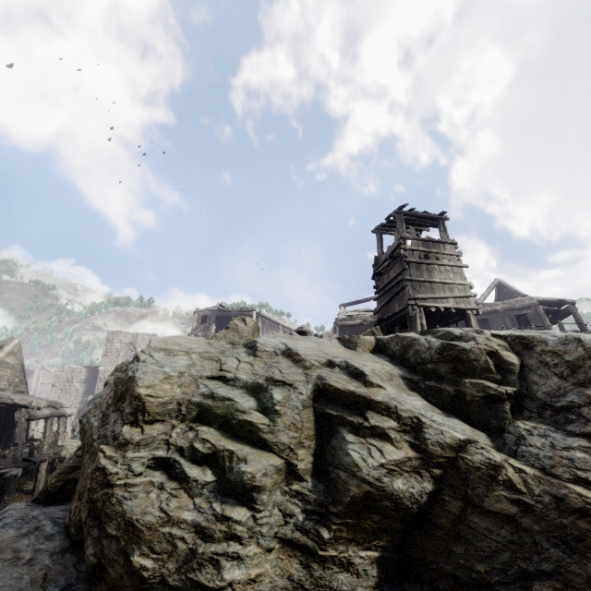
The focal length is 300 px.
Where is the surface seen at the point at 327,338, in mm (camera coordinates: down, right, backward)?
(1066, 791, -7336)

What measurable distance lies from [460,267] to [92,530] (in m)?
16.6

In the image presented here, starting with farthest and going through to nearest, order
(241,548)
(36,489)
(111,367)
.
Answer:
1. (111,367)
2. (36,489)
3. (241,548)

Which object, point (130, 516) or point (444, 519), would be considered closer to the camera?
point (130, 516)

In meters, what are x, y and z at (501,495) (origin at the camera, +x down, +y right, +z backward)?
(2.65, 2.74, -3.92)

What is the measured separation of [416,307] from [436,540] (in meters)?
10.6

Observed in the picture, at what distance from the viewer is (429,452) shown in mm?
4293

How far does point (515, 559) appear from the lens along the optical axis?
12.2ft

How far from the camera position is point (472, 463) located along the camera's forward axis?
418 centimetres

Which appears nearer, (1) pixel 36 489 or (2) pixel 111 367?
(1) pixel 36 489

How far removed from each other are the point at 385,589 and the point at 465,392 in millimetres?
3055

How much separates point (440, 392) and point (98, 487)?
5.42 m

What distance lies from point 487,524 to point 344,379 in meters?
2.58

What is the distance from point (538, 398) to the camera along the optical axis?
4.74m

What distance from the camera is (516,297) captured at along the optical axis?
22.6 metres

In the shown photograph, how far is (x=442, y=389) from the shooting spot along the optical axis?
5234 millimetres

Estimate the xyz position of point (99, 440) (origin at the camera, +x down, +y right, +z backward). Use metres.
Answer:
(2.26, -3.05, -4.59)

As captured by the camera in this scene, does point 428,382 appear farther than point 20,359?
No

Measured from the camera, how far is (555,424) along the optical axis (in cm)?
436

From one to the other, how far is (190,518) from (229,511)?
50 centimetres

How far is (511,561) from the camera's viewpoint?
3.73 meters

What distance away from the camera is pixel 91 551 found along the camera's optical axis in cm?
393

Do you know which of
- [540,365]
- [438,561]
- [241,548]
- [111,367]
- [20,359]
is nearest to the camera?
[241,548]
